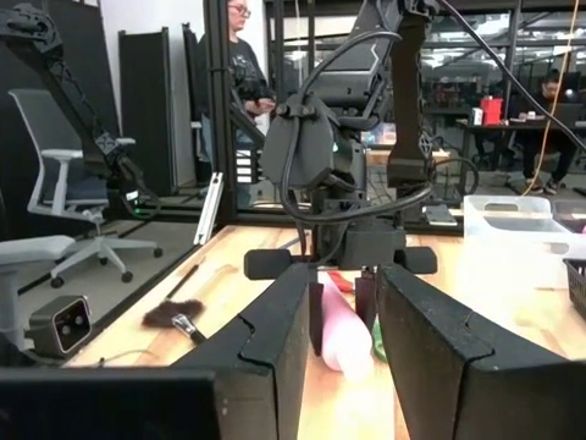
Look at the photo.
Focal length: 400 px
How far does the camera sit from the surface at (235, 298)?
Somewhere near 20.6 in.
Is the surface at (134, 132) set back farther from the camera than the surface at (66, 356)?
yep
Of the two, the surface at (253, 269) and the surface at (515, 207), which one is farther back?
The surface at (515, 207), by depth.
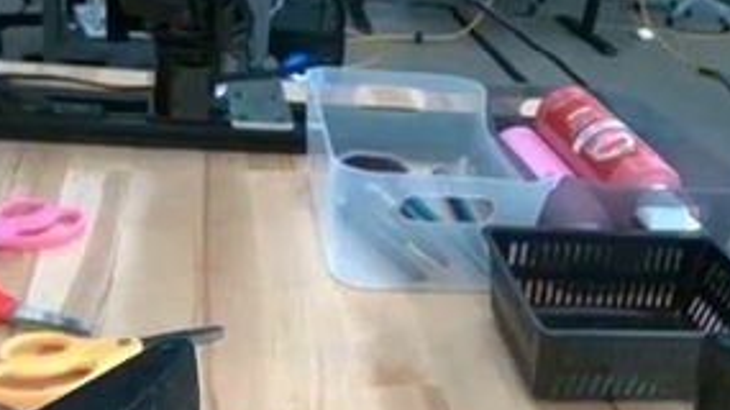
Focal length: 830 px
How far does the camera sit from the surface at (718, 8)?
Somewhere near 206.6 in.
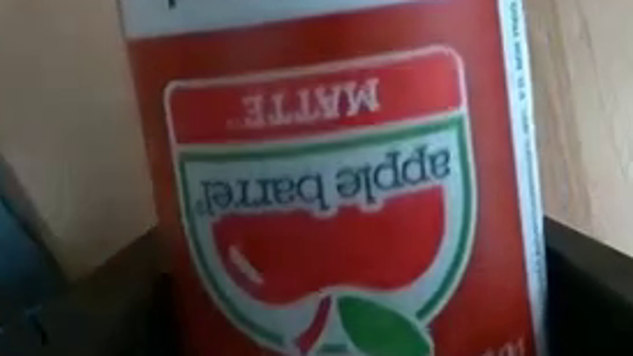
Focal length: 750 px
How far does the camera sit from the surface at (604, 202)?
Somewhere near 5.8 in.
